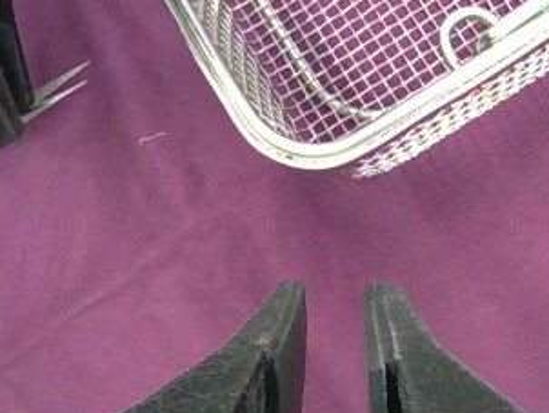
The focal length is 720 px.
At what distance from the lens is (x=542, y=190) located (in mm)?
234

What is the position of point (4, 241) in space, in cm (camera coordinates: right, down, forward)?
(-10.4, 1.3, 29.3)

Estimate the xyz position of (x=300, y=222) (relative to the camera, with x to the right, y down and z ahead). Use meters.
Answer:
(0.010, 0.006, 0.257)

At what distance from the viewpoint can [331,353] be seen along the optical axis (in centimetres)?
24.8

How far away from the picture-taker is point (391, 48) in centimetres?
25.6

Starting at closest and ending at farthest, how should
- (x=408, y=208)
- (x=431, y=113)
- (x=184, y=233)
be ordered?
(x=431, y=113) → (x=408, y=208) → (x=184, y=233)

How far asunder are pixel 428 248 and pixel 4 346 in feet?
0.544

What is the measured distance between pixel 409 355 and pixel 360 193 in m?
0.156

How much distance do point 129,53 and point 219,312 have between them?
0.348 feet

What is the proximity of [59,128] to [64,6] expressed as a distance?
50 mm

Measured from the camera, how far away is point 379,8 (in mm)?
258

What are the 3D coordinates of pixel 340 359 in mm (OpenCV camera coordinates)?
(23, 53, 247)

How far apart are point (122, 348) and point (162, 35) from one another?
0.391 feet

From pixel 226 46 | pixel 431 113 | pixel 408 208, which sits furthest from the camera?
pixel 408 208

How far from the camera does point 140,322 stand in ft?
0.889

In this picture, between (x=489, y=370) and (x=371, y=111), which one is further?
(x=371, y=111)

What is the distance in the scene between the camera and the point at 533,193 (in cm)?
23.5

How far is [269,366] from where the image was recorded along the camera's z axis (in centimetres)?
9.9

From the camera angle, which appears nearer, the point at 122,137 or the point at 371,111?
the point at 371,111

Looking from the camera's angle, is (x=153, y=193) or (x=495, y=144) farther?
(x=153, y=193)

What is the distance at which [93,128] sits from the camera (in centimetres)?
28.7

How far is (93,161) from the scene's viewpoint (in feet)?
0.936
